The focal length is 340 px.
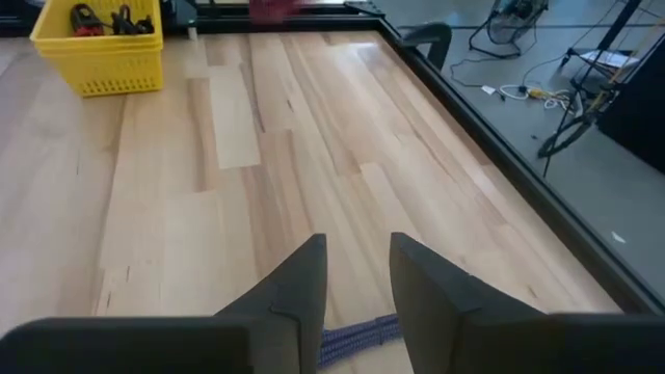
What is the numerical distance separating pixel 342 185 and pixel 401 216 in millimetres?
64

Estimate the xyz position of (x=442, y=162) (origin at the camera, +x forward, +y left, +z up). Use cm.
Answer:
(37.0, -12.3, 2.9)

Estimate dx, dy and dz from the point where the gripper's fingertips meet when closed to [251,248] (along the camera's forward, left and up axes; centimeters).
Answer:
(16.3, 7.3, -3.0)

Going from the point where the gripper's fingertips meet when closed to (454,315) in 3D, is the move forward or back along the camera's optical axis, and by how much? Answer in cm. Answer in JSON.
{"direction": "back", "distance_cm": 4.5}

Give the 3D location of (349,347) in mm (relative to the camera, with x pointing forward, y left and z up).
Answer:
(220, -13, -104)

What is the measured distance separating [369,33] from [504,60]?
248.2cm

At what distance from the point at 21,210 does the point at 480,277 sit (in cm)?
37.9

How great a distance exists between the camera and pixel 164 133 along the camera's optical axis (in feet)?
1.163

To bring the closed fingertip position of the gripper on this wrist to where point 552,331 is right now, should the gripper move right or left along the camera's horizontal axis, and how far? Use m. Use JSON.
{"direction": "right", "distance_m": 0.017}

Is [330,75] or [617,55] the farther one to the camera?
[617,55]

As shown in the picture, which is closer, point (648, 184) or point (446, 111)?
point (446, 111)

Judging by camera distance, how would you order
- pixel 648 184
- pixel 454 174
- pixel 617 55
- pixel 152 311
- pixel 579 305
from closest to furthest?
pixel 152 311 < pixel 579 305 < pixel 454 174 < pixel 648 184 < pixel 617 55

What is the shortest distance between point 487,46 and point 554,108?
875 mm

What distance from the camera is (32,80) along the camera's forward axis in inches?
15.47

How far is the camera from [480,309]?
0.062 m

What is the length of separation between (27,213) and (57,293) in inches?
3.45

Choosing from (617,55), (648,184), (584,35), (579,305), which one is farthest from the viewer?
(584,35)

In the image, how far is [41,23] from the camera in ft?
1.117

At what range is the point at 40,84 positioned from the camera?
38.8 centimetres

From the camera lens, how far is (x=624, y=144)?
195.5 cm

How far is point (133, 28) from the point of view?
36.9 centimetres

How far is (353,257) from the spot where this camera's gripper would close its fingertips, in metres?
0.171

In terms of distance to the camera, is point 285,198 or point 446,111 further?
point 446,111

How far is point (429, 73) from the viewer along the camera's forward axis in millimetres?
480

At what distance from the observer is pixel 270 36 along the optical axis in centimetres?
54.1

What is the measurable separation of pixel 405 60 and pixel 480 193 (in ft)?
0.905

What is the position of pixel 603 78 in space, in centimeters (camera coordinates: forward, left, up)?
(229.5, -188.0, 76.0)
